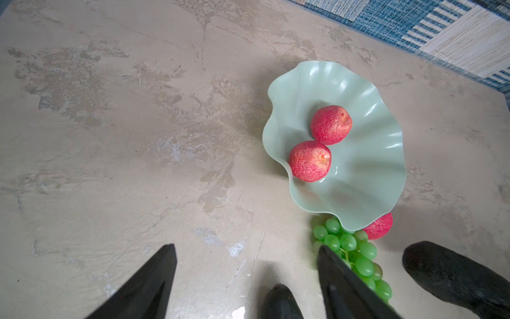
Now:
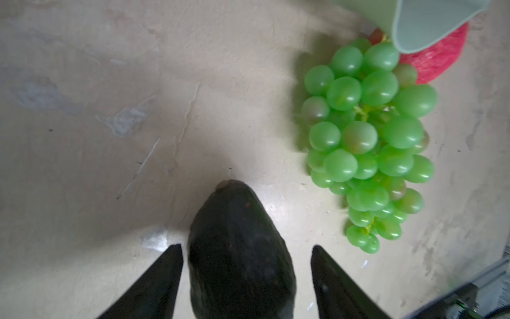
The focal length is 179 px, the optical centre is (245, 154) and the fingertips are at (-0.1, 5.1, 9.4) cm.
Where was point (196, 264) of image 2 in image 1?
out of view
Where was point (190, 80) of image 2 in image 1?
[261, 230]
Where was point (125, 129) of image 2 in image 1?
[235, 252]
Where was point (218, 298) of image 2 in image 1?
out of view
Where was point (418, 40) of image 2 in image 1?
[358, 224]
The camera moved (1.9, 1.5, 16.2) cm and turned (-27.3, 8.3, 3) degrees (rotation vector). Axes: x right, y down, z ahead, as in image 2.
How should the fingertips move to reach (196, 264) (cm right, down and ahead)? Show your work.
Same point in image 1: out of view, so can't triangulate
Estimated depth ≈ 9.1 cm
Right of the camera ≈ -2.5 cm
Down from the camera ≈ 5.2 cm
From the fingertips = (right, down, depth) - fingertips = (-2.5, 5.2, 9.1) - (-0.1, 5.1, 9.4) = (-2.4, 0.1, -0.3) cm
Is that point where the fingertips would close? maybe
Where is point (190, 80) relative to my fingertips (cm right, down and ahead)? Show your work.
Same point in image 1: (261, 230)
Lens distortion: small, but non-square pixels can throw off triangulation
Estimated depth ≈ 10.8 cm
Right of the camera ≈ -3.3 cm
Down from the camera ≈ -4.2 cm
From the fingertips = (right, down, depth) - fingertips = (-3.3, -4.2, 10.8) - (-0.1, 5.1, 9.4) = (-3.2, -9.3, 1.4) cm
Is that point where the fingertips would close? no
